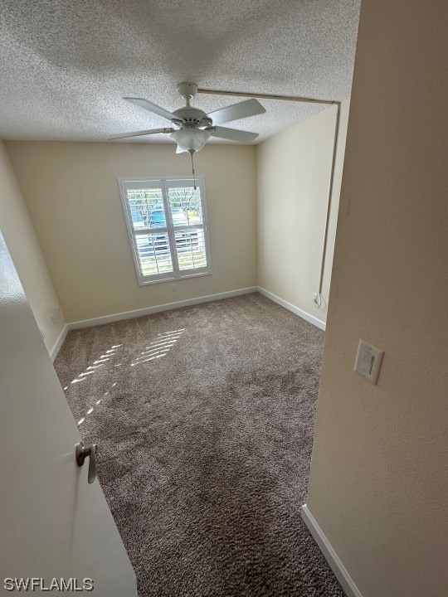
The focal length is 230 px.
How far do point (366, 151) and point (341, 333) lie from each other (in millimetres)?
516

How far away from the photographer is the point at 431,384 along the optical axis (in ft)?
1.73

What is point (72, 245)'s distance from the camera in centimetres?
295

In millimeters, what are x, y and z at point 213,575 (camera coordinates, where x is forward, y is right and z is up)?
(1022, -47, -1245)

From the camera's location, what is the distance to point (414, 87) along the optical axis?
446 mm

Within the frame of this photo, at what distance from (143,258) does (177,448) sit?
8.30 ft

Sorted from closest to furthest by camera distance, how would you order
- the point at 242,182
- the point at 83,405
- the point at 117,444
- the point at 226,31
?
the point at 226,31, the point at 117,444, the point at 83,405, the point at 242,182

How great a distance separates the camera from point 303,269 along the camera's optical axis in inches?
120

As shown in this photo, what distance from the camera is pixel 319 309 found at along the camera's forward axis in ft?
9.51

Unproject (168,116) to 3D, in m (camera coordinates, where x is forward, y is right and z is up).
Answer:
(1.53, -0.38, 1.22)

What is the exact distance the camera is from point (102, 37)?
3.69 feet

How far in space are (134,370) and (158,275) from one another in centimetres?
155

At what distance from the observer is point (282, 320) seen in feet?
10.4

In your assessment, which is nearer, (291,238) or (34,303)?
(34,303)

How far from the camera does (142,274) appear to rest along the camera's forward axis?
3.38m

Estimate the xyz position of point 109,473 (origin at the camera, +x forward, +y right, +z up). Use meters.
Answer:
(1.43, -0.72, -1.11)

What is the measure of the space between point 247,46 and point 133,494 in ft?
8.55

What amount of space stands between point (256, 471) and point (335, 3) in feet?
7.97

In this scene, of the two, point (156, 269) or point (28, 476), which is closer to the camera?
point (28, 476)

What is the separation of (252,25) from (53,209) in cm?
278

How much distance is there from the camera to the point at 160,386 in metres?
2.13

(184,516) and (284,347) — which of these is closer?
(184,516)

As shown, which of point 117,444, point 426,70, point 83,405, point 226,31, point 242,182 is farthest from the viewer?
point 242,182
